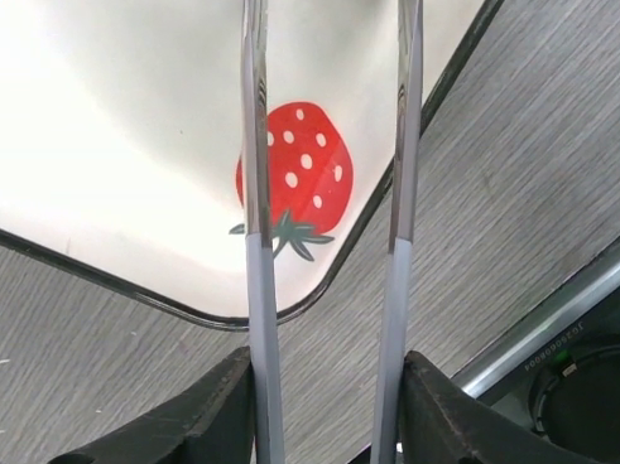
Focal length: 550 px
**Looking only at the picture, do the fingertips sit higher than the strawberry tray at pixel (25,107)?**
no

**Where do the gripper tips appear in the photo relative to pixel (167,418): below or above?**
above

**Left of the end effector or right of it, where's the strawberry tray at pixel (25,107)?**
left

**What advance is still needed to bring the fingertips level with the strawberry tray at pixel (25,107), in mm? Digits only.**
98

